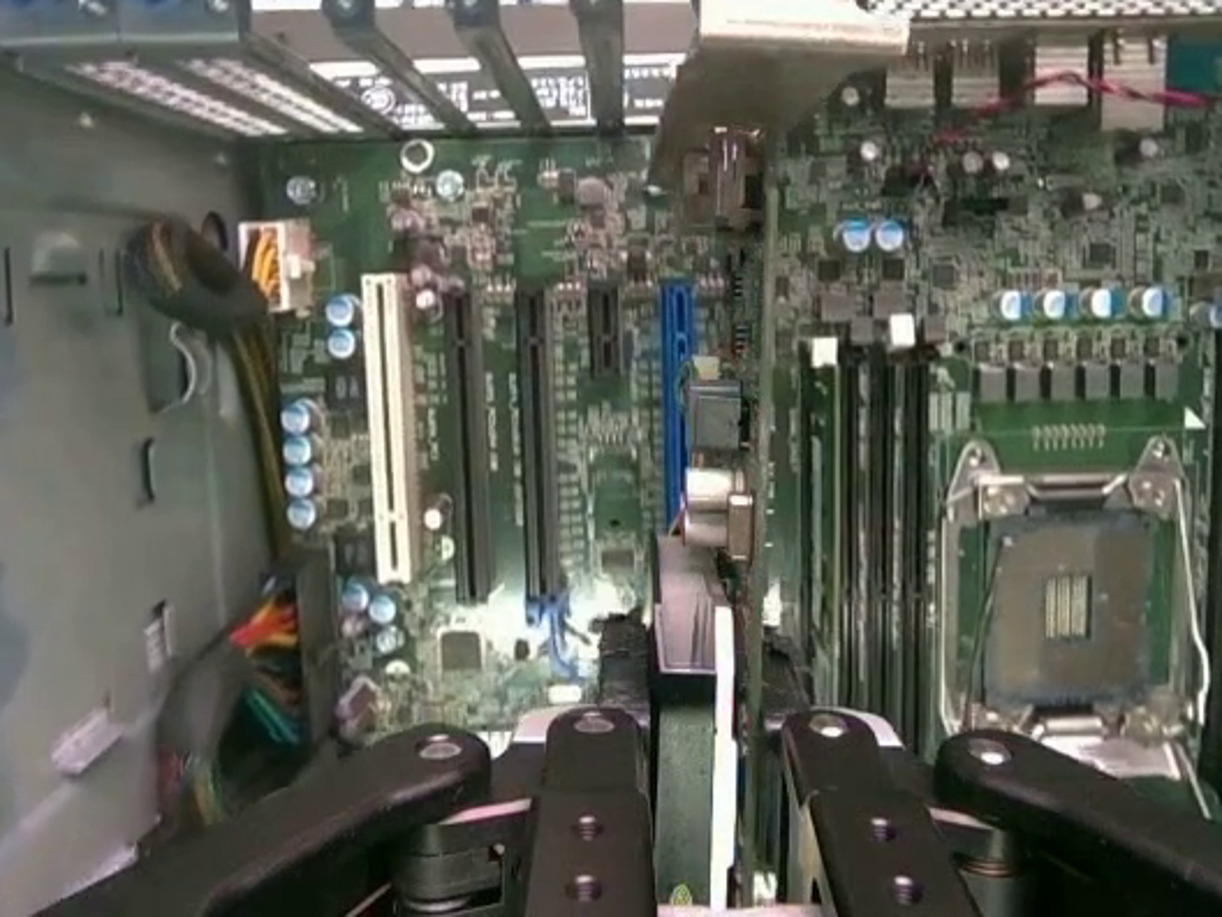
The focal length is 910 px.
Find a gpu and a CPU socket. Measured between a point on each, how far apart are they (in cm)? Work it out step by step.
Gpu: pixel (700, 698), depth ≈ 12.4 cm
CPU socket: pixel (1065, 593), depth ≈ 27.4 cm
Gap in the image plane ≈ 12.1 cm
Depth gap = 27.4 - 12.4 = 15.0 cm
Total distance = √(gap in the image plane² + depth gap²) = √(12.1² + 15.0²) = 19.3 cm
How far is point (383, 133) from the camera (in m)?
0.25
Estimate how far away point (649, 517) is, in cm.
26.9
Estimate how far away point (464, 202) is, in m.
0.26
